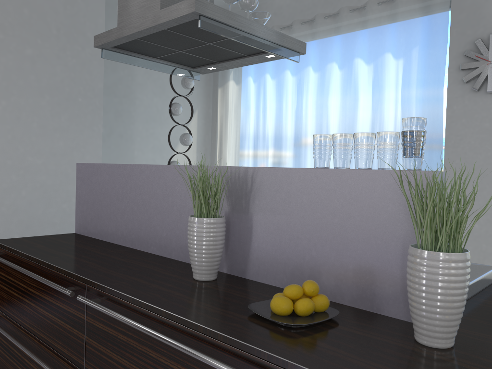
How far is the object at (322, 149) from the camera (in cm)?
151.9
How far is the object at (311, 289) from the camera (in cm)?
128.2
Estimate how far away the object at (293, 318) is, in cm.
128.2
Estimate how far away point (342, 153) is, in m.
1.428
